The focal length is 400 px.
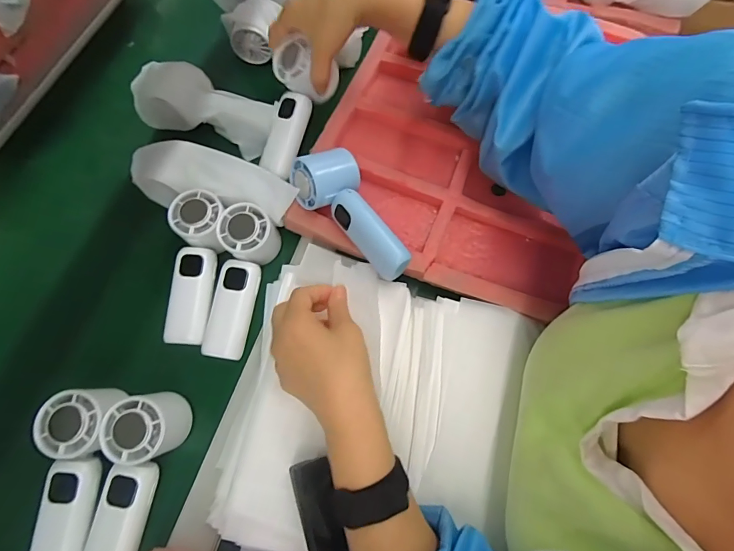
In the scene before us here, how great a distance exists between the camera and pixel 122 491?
0.34m

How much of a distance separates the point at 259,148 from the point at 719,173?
44.2cm

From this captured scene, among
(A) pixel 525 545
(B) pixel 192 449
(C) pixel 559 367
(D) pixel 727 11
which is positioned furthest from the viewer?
(D) pixel 727 11

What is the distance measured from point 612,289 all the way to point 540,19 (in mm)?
249

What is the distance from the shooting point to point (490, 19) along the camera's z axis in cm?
35.0

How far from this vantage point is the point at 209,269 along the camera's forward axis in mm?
413

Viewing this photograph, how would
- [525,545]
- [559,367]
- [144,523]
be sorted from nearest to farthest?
[525,545] < [559,367] < [144,523]

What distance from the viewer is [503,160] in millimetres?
380

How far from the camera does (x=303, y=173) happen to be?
0.40 meters

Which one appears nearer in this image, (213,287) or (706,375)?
(706,375)

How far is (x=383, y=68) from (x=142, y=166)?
31.4 cm

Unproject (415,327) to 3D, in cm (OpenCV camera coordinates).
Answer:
(4.8, 5.1, 40.0)

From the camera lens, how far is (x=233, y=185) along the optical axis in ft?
1.37

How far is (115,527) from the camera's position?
327 mm

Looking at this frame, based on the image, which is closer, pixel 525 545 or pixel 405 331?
pixel 525 545

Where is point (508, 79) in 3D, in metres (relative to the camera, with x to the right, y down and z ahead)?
(0.128, -0.178, 0.364)

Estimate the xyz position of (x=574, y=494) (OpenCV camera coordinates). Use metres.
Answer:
(0.124, 0.131, 0.240)

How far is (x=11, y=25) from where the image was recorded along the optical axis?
0.45 meters

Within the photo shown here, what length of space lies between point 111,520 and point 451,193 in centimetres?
43.4

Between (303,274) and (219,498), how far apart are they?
0.696 ft

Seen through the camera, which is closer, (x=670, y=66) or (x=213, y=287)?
(x=670, y=66)

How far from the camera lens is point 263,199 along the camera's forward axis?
0.42 meters

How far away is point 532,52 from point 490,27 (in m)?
0.04
